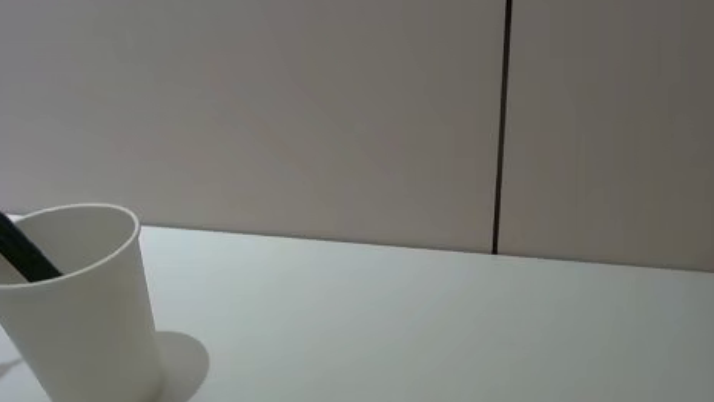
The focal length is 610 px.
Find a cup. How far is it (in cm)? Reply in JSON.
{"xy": [83, 332], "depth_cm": 31.9}
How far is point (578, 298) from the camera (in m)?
0.458
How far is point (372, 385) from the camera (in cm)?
38.8
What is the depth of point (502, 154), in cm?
46.9
